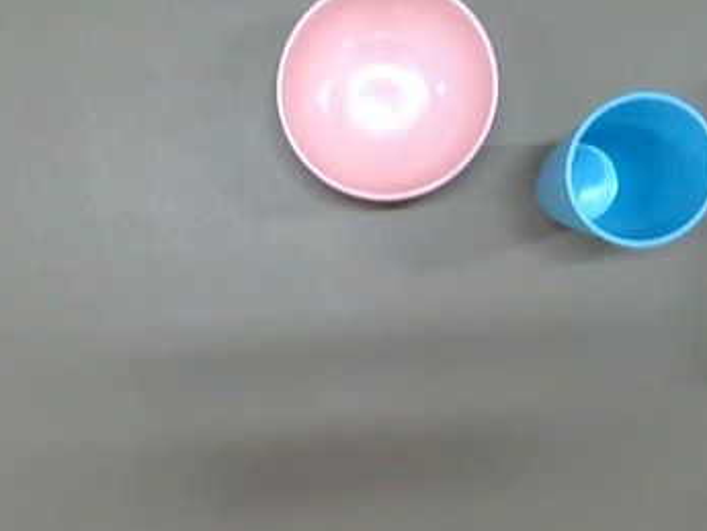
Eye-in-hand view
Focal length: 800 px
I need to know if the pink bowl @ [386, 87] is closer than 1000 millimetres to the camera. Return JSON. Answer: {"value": true}
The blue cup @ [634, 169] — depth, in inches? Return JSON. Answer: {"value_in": 21.6}
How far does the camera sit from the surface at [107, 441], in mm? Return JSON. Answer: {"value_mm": 550}
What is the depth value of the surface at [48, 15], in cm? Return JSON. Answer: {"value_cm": 54.1}
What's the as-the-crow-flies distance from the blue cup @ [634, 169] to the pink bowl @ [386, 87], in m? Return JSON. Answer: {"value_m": 0.170}
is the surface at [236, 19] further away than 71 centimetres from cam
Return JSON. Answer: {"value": false}
